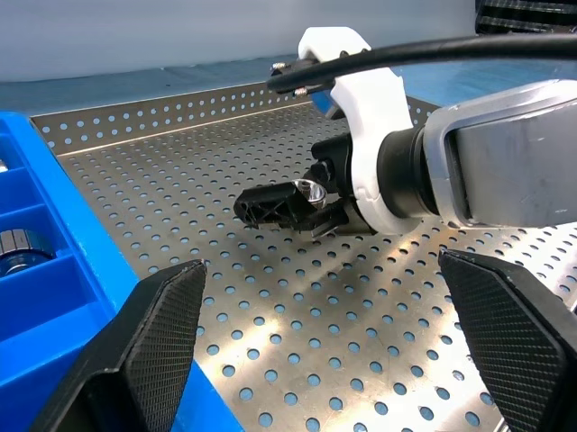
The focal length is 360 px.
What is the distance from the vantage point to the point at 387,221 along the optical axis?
187 mm

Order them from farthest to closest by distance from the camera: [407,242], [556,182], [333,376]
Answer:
1. [407,242]
2. [333,376]
3. [556,182]

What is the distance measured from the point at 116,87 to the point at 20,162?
0.30 metres

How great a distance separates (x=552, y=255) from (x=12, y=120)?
43.2cm

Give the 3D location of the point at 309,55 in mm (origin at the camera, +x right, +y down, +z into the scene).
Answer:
(11, -85, 183)

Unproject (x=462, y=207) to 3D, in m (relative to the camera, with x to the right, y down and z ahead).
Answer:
(0.073, -0.005, 0.150)

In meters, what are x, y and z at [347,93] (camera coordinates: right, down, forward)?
(0.029, -0.062, 0.176)

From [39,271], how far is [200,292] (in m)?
0.12

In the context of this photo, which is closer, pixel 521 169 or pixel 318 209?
pixel 521 169

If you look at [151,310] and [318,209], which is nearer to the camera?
[151,310]

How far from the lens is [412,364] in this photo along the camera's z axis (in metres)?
0.19

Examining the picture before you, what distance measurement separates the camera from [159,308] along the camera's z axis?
0.240 feet

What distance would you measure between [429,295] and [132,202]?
0.768 feet

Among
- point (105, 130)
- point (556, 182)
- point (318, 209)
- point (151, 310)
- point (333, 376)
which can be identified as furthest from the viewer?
point (105, 130)

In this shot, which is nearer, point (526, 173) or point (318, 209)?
point (526, 173)

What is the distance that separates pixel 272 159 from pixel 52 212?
0.718 ft

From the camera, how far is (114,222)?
0.863 feet

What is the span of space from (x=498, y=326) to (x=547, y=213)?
7.3cm

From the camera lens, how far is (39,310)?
0.582 feet

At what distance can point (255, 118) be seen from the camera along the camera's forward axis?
1.513 ft

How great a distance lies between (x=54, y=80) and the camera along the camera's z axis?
20.31 inches

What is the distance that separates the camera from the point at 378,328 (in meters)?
0.21

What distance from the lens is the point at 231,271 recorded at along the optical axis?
9.22 inches
